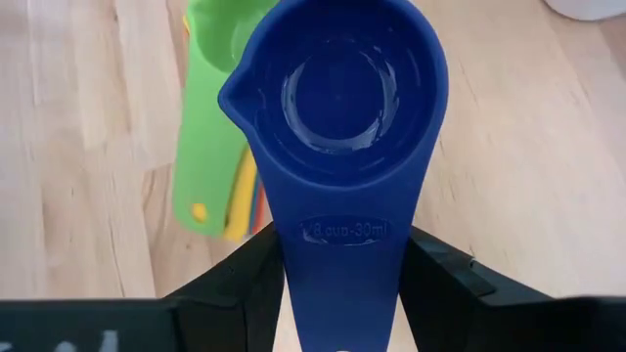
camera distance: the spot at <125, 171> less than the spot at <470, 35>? no
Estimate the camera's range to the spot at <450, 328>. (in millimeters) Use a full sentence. The spot at <450, 328> lies at roughly 68 millimetres from the camera.
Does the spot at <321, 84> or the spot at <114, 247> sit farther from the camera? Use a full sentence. Between the spot at <321, 84> and the spot at <114, 247>, the object deeper in the scene is the spot at <114, 247>.
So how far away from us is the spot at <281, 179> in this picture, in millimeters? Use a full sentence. Seen from the camera, the spot at <281, 179> lies at a depth of 80 millimetres.
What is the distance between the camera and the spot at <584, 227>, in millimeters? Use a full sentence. Along the camera's viewing axis, the spot at <584, 227> is 155 millimetres out.
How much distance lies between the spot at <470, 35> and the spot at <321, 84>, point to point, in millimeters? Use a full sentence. In the real scene, the spot at <470, 35> and the spot at <321, 84> are separated by 146 millimetres, point to point.
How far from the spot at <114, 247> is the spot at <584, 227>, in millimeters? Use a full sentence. Between the spot at <584, 227> and the spot at <114, 247>, the distance is 281 millimetres.
